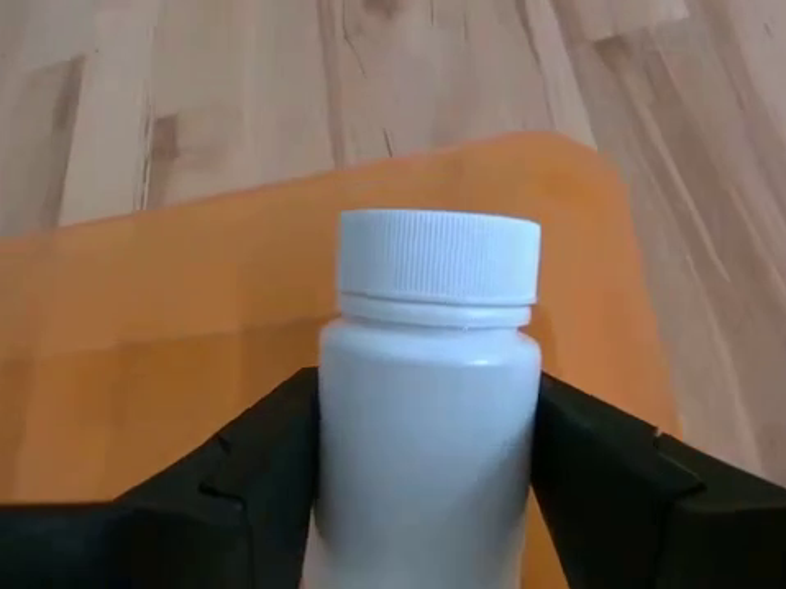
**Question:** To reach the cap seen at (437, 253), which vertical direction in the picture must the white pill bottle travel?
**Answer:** Up.

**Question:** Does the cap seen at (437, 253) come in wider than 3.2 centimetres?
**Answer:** No.

